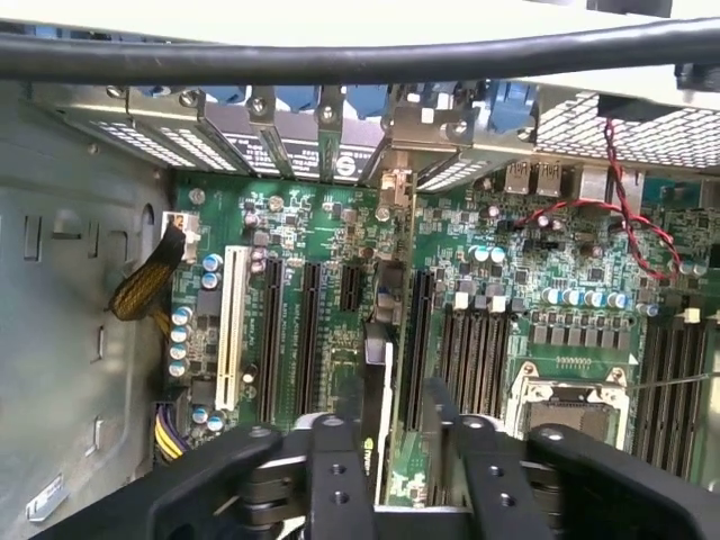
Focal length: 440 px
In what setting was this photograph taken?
The photograph was taken looking into an open metal computer case.
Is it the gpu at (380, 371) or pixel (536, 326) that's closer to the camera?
the gpu at (380, 371)
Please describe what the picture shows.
The picture shows a black gripper in front of the inside of an open computer, where a green circuit board with expansion slots, memory slots, a processor socket and several cables can be seen.
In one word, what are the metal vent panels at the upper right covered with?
Holes
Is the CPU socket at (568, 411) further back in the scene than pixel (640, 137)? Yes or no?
yes
